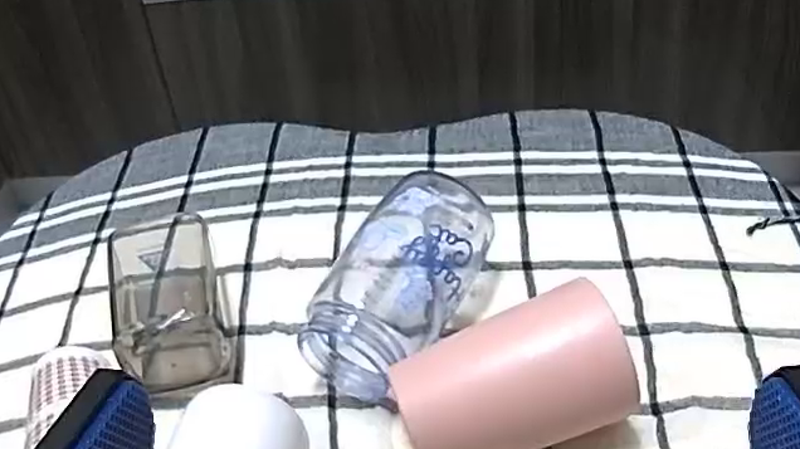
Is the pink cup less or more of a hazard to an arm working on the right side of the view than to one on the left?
more
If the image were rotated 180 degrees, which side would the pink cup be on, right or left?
left
